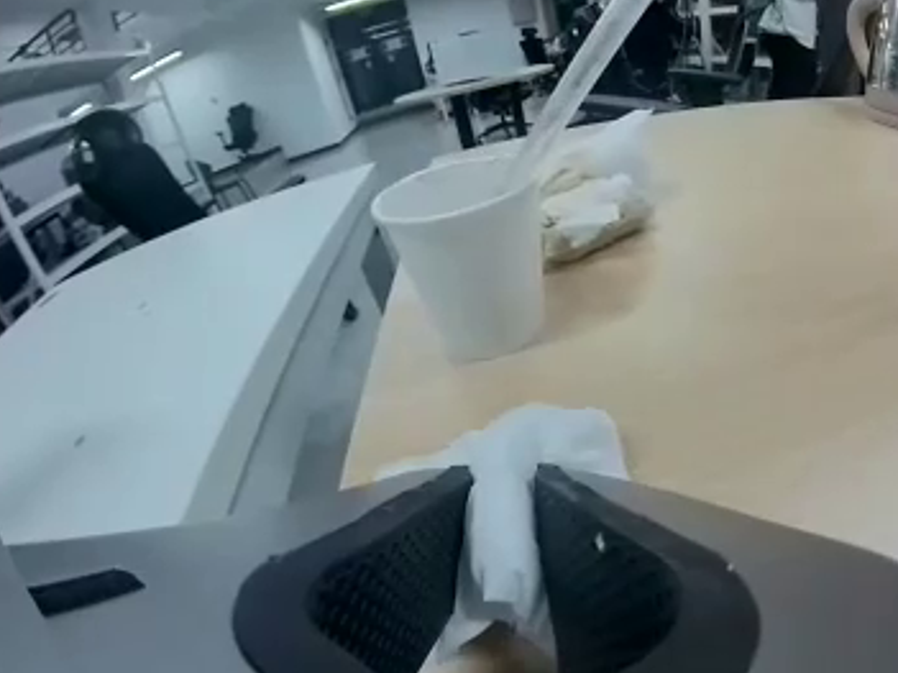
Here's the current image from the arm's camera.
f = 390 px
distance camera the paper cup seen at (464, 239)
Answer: It's roughly 5.3 inches from the lens.
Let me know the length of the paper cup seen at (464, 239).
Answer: 3.6 inches or so.
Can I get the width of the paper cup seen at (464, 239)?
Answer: It's about 2.2 inches across.
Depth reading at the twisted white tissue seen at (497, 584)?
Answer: Looks like 3.5 inches.
